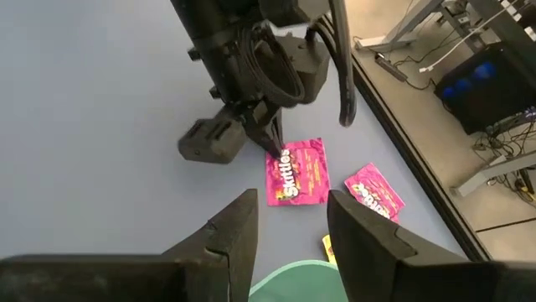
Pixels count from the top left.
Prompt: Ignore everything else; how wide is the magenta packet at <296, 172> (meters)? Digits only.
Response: 0.071

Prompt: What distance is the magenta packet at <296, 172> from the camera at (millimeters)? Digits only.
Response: 314

